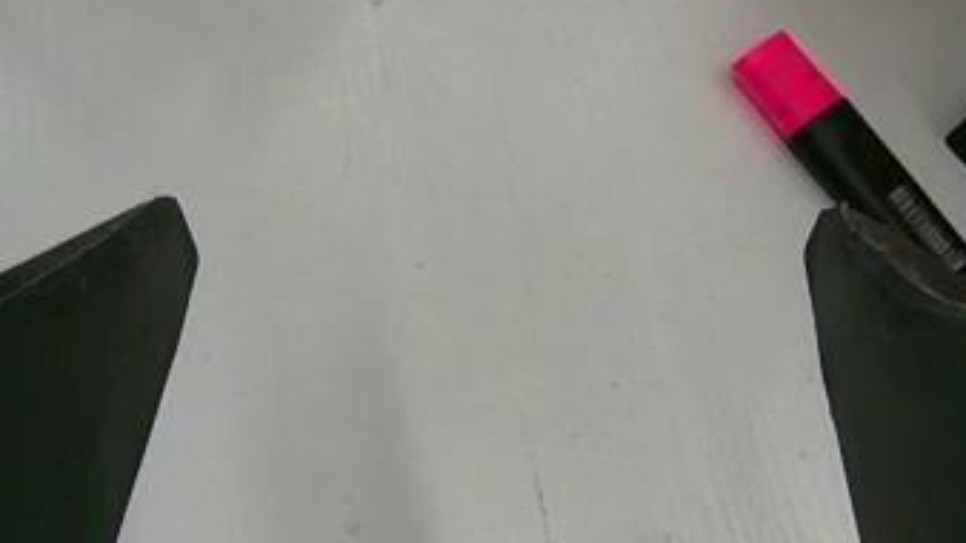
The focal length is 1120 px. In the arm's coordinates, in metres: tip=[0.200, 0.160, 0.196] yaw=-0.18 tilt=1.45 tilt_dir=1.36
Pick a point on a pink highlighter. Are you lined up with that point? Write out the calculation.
Pink highlighter: at (781, 81)
Going straight down, the gripper lands at: (373, 521)
Gap right in the picture ≈ 0.123 m
Gap up in the picture ≈ 0.144 m
Picture right, in the arm's axes = (cos(yaw), sin(yaw)) = (cos(-0.18), sin(-0.18)) = (0.984, -0.179)
Picture up, in the arm's axes = (-sin(yaw), cos(yaw)) = (0.179, 0.984)
Move = gap right * picture right + gap up * picture up = 0.123 * (0.984, -0.179) + 0.144 * (0.179, 0.984) = (0.147, 0.120) m
Target = tip + move = (0.200, 0.160) + (0.147, 0.120) = (0.347, 0.280) m
Length of the move = sqrt(0.147^2 + 0.120^2) = 0.190 m
Lined up (within 0.02 m)? 0.190 >= 0.02, so no
